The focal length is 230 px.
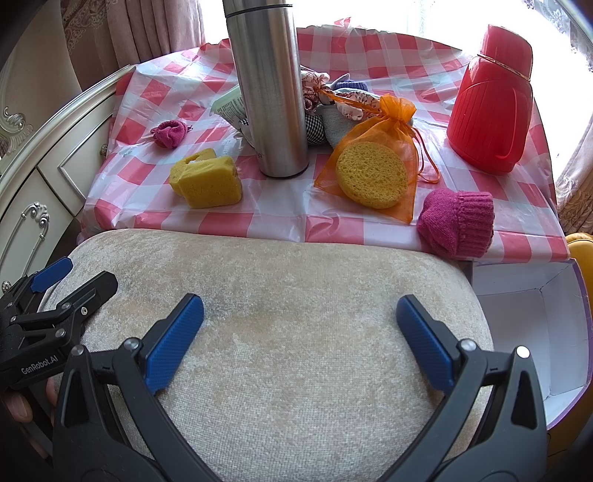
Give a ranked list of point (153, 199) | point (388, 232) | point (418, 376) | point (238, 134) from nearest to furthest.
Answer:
point (418, 376) < point (388, 232) < point (153, 199) < point (238, 134)

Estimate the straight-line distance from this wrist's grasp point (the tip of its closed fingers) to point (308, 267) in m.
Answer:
0.022

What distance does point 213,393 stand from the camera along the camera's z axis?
73 mm

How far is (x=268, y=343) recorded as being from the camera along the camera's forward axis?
9.9 cm

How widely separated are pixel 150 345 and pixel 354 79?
0.664 m

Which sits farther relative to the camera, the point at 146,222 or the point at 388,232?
the point at 146,222

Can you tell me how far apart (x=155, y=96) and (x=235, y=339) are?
522 mm

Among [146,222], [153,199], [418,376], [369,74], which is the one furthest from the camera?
[369,74]

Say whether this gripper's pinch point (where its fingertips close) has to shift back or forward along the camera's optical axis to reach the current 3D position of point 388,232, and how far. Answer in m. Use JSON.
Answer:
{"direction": "forward", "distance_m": 0.074}

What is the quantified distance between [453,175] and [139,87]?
613 millimetres

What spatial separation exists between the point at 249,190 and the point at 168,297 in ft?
0.537

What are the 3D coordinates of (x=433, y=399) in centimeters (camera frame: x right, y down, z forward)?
(5.9, 7.5, 6.7)

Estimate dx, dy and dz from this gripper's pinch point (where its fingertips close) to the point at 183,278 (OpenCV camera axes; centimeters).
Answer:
(-7.7, -0.5, 0.5)

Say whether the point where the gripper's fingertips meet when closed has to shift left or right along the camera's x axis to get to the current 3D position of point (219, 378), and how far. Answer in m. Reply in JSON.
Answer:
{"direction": "left", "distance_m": 0.037}

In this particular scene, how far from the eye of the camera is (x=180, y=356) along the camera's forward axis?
81 mm

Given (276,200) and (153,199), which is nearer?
(276,200)

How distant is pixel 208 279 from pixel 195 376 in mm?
67

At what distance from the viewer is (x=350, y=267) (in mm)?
145

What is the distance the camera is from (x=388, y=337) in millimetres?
99

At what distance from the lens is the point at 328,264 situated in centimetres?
14.8

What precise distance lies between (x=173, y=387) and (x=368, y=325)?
3.92 inches

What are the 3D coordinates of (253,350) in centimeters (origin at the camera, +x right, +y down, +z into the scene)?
(-2.2, 5.7, 9.6)

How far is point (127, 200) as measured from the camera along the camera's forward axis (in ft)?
0.907

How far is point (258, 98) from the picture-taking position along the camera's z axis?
187 mm

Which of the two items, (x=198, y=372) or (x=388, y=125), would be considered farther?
(x=388, y=125)

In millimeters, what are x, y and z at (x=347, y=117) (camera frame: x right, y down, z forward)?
(59, -142, 256)

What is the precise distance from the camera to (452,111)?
0.266m
